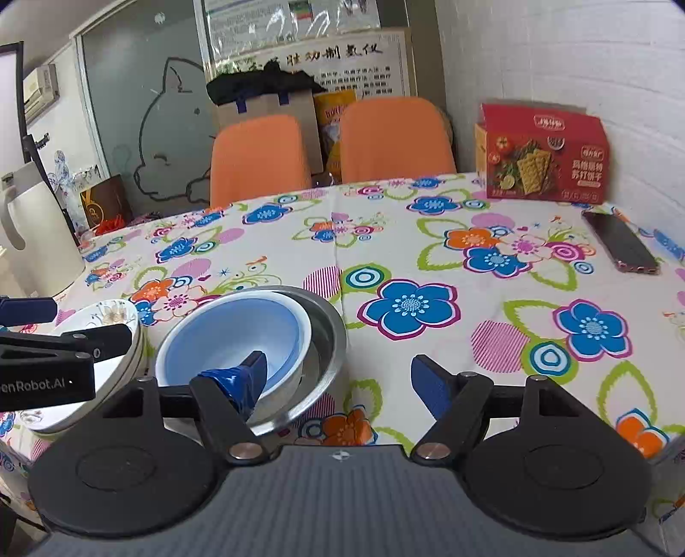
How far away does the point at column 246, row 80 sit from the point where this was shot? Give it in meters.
Roughly 1.082 m.
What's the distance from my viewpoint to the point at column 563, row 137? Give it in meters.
Roughly 0.372 m.
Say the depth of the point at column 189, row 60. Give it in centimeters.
Roughly 115.2 cm.
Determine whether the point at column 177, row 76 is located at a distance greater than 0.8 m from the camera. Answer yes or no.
Yes.
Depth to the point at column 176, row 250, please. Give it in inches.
Roughly 18.6 in.
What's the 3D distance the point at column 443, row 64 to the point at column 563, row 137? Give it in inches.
Roughly 41.9 in.
